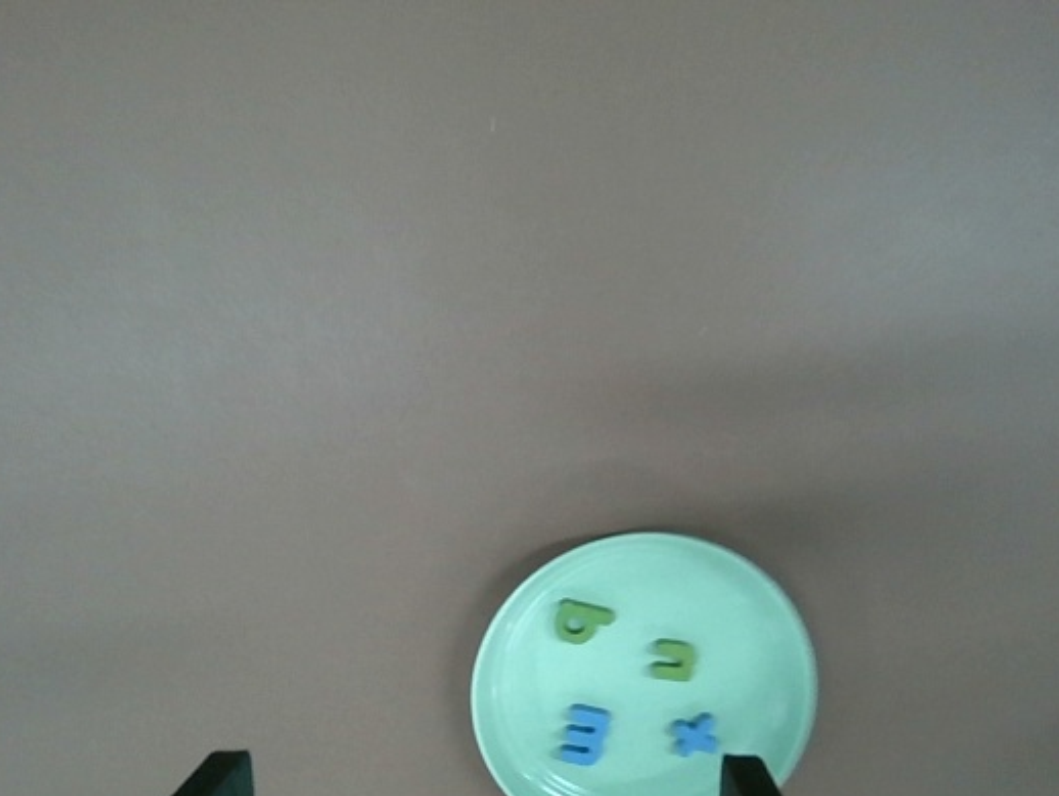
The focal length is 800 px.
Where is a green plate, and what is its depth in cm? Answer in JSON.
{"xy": [649, 655], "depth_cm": 48.0}
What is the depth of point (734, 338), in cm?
45.2
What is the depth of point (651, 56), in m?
0.42
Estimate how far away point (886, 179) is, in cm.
43.8
